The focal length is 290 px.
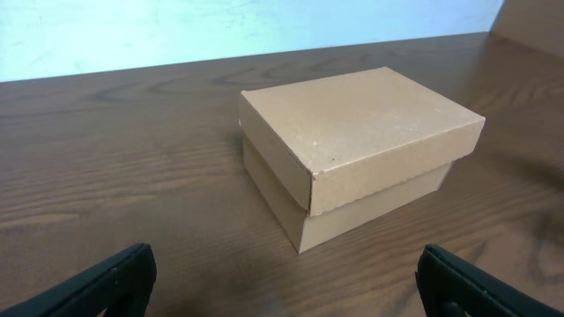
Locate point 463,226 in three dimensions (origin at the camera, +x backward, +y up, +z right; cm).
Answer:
(-29.9, -7.1, 19.0)

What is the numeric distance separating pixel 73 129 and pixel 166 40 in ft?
0.817

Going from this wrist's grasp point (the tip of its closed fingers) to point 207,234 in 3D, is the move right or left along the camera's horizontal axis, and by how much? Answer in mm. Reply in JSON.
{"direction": "left", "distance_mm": 72}

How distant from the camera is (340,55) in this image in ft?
2.143

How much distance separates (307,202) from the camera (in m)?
0.206

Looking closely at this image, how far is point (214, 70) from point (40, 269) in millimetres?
418

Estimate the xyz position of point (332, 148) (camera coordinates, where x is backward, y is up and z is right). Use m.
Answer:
(-0.215, 0.008, 0.036)

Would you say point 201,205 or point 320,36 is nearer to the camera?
point 201,205

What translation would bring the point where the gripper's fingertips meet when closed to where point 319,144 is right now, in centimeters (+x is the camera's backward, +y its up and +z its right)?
(-12.2, 4.5, 2.8)

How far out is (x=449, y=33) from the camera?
83.3 centimetres

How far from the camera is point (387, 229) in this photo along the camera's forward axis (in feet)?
0.950

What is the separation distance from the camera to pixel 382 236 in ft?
0.931

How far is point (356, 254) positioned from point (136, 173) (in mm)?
257

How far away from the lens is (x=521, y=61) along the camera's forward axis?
2.319ft

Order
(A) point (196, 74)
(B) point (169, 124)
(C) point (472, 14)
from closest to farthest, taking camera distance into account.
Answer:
1. (B) point (169, 124)
2. (A) point (196, 74)
3. (C) point (472, 14)

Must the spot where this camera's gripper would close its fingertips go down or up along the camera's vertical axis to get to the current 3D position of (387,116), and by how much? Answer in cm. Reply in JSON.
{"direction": "up", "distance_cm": 7.2}

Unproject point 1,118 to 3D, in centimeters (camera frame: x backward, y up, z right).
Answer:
(-39.1, 5.6, -39.0)

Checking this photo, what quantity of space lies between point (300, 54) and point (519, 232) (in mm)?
515

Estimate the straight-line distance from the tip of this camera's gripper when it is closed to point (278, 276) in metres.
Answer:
0.164

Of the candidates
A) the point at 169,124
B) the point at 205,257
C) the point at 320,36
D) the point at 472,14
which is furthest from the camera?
the point at 472,14

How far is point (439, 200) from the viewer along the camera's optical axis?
0.326 meters

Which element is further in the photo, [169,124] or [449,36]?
[449,36]

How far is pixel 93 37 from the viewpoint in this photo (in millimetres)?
487

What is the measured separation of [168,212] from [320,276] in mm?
161

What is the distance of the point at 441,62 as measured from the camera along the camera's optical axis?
66.3cm

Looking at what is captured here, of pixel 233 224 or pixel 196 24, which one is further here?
pixel 196 24

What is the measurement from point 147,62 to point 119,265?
0.558m
